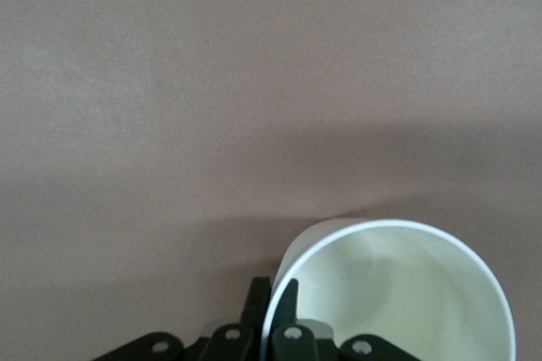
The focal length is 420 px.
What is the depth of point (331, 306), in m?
0.200
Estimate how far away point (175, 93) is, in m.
0.197
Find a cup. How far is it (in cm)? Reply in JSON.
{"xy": [396, 280], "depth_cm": 19.3}
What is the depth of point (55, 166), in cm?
19.7
